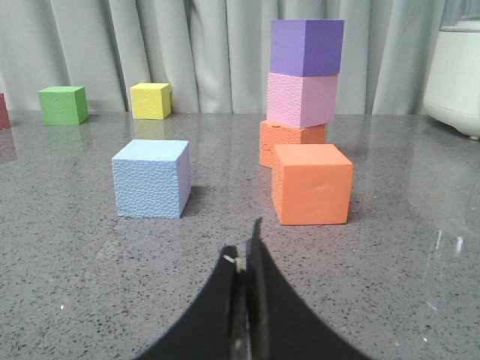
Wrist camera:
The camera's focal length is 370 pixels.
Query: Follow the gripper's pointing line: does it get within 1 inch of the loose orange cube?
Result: no
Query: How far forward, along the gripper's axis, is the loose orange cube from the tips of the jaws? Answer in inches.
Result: 8.1 inches along the approach axis.
